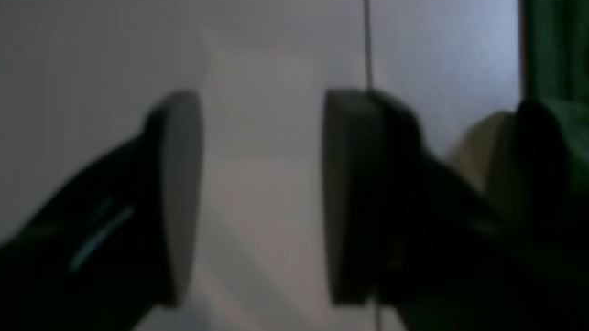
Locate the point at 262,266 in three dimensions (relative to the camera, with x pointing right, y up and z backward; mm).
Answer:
(-10, -32, -157)

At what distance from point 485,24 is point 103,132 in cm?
14.5

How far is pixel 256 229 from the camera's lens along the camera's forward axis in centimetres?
15.8

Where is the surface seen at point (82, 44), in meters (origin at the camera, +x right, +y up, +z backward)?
(-0.064, 0.036, -0.148)

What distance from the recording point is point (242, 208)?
15.7 centimetres

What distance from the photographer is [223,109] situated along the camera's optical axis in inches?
6.27

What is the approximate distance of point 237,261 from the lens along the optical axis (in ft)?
0.509

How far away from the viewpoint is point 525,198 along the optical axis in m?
0.190

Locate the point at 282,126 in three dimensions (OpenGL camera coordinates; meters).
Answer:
(-0.004, 0.013, -0.165)

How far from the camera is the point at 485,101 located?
7.46 inches

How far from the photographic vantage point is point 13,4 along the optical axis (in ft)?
0.471

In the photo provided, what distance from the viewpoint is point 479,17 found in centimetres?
19.3

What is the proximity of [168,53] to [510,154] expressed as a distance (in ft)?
0.425

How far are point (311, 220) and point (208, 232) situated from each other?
3.4cm

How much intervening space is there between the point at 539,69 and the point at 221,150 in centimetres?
12.8

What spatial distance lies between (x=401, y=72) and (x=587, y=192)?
3.00 inches

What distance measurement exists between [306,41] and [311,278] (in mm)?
79

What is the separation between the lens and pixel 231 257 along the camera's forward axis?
0.155 meters
